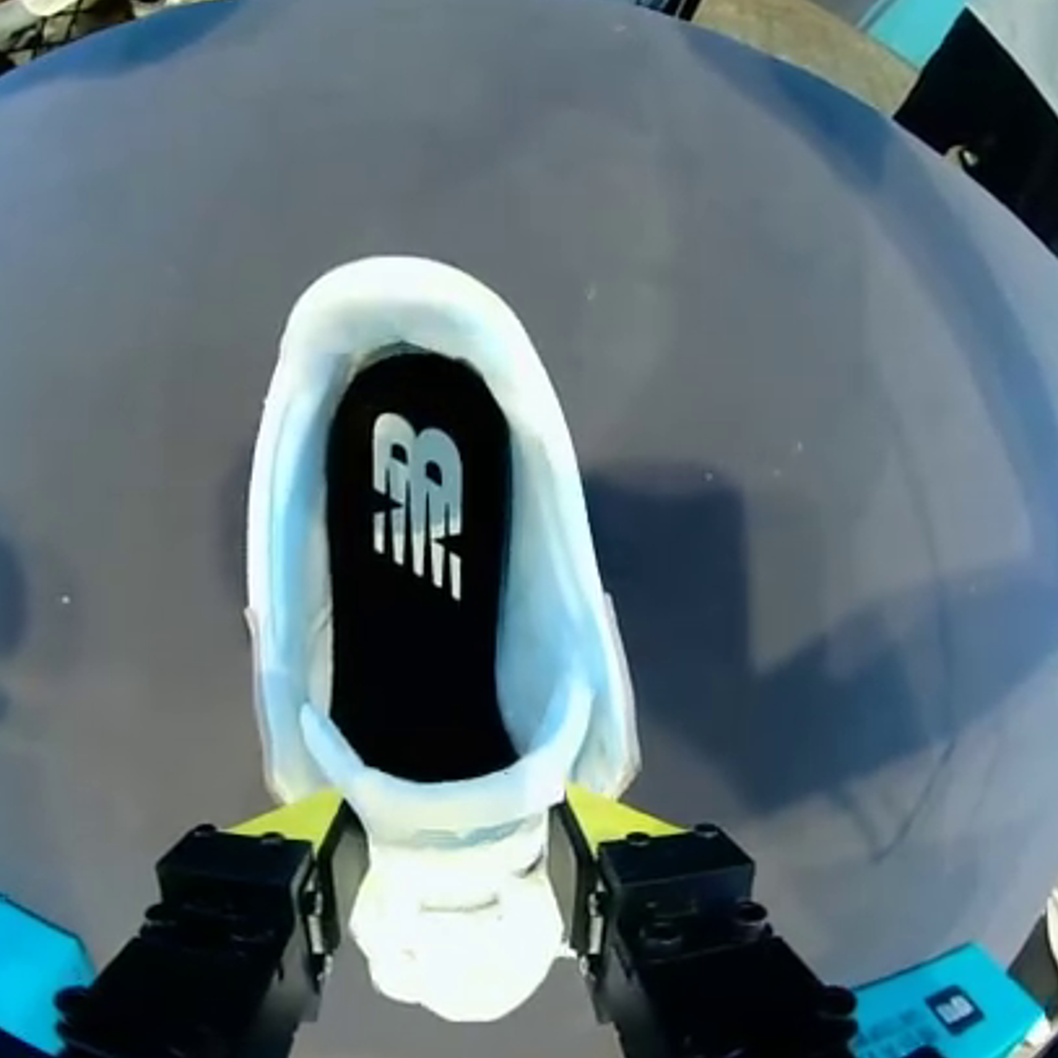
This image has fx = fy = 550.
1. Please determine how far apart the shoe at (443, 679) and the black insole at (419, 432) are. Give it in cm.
roughly 8.0 centimeters
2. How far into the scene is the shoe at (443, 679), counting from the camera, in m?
It's about 0.179 meters away.
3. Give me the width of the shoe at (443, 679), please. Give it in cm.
Close to 9.2 centimeters.
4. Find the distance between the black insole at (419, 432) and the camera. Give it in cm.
It's about 16.8 centimeters away.
